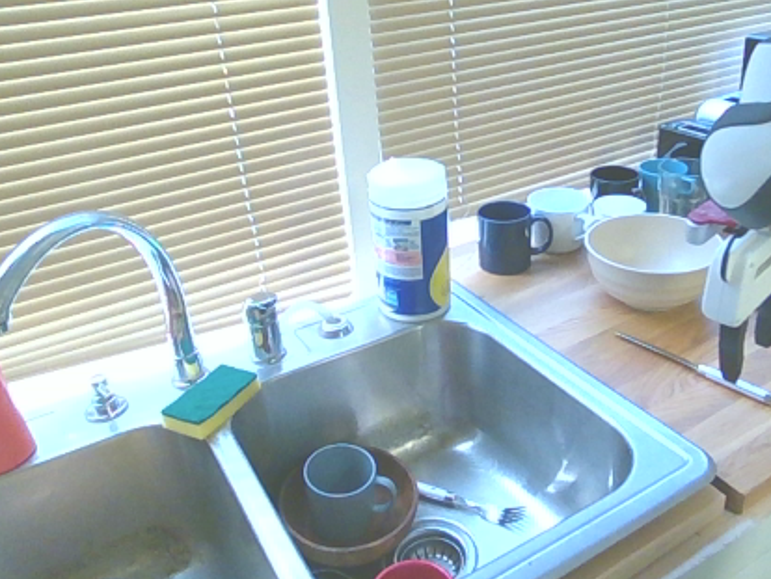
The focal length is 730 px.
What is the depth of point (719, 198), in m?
0.584
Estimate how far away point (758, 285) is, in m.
0.701
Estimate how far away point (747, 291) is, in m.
0.682
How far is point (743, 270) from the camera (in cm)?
66.3
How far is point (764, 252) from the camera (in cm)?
68.5
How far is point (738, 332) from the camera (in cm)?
72.3
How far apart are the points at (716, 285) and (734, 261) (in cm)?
2.9
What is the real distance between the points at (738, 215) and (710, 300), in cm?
14.0
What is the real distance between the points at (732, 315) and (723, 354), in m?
0.093
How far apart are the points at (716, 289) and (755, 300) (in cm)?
5.3
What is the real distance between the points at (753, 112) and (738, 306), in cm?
20.4
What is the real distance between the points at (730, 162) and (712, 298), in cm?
17.2
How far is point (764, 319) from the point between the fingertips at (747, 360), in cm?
5.1
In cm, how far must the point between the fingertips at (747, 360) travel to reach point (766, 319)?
5.1
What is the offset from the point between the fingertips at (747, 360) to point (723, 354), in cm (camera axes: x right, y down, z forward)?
-4.4, -1.4, -4.4
